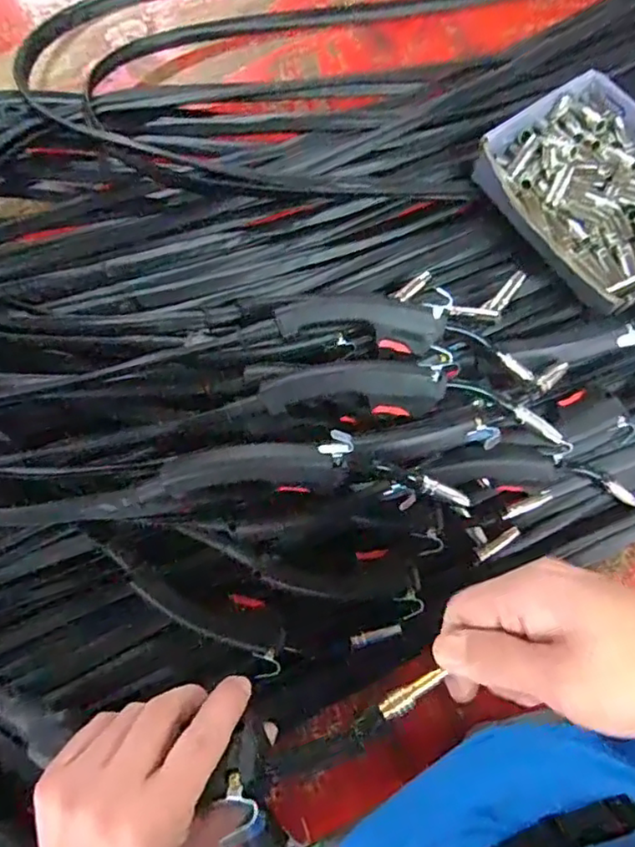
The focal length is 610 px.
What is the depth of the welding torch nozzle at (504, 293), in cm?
63.6
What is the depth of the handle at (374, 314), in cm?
59.8
